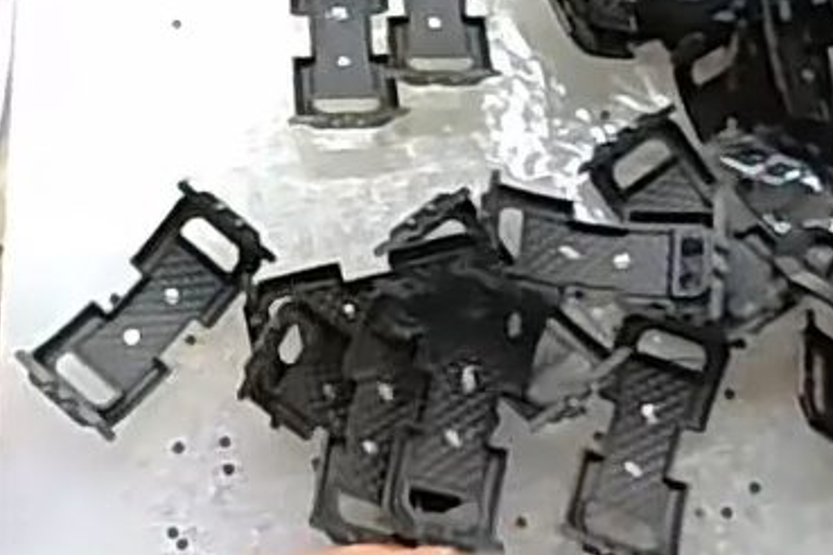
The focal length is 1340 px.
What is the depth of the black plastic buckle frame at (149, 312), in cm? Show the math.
Endpoints: (236, 213), (56, 407)
Real span: about 6.1 cm
Apparent span = sqrt((236 - 56)^2 + (407 - 213)^2) = 265 px
Depth = focal length * real span / apparent span = 1340 * 6.1 / 265 = 30.8 cm
